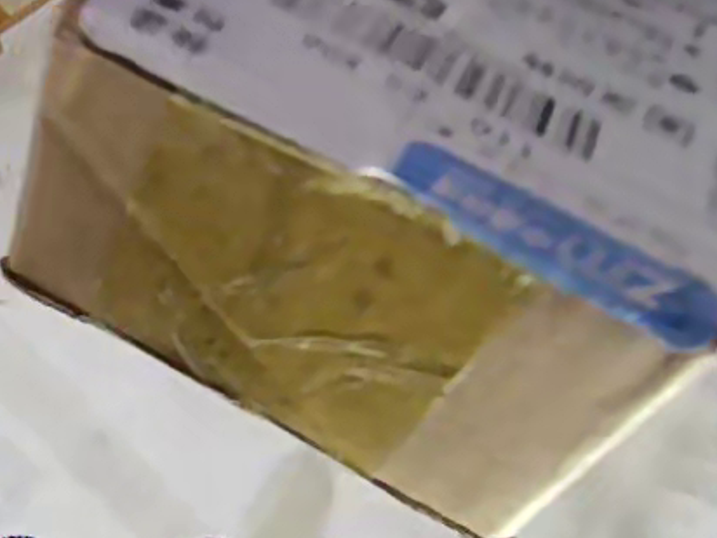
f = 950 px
Distance of the spot at pixel (x=481, y=79) from the lens (inches)? Leave out the unit.
5.4
Taking the spot at pixel (x=536, y=42) as the closer one, how much farther is the spot at pixel (x=167, y=378) (inches)? Leave out the unit.
22.9
Report the point-to-point distance between the spot at pixel (x=481, y=79) and the spot at pixel (x=509, y=11). [inches] Leave out the unit.
0.8
How far does the spot at pixel (x=167, y=378) sit from the spot at pixel (x=296, y=516) (inches)? Leave out the unit.
5.9
How far is the spot at pixel (x=658, y=511) from where the picture was taken (inches)? Leave out the unit.
40.8
Tell me the distance from the camera to the spot at pixel (x=296, y=516). [inches] Leave out the unit.
29.7
How far off is the spot at pixel (x=509, y=11) from whoever took this picture (inches)? Leave out the unit.
6.1
